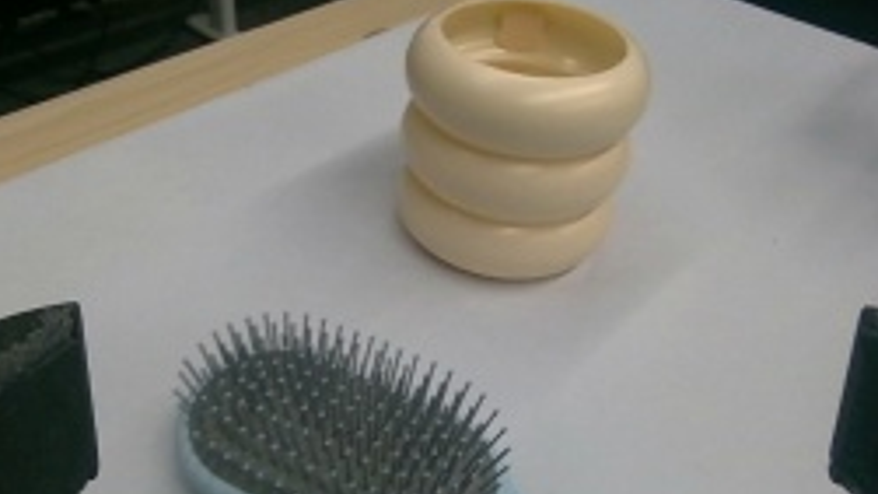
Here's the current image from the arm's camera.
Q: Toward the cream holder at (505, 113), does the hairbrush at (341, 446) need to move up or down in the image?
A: up
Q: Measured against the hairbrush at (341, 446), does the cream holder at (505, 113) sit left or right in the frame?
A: right
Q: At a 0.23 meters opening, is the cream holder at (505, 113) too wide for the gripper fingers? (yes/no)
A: No.
